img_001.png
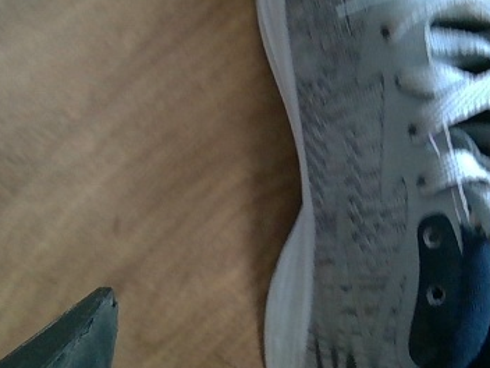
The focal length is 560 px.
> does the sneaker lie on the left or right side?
right
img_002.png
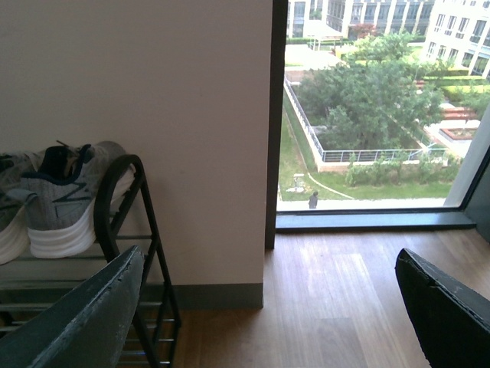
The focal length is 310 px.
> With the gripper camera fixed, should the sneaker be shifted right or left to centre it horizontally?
right
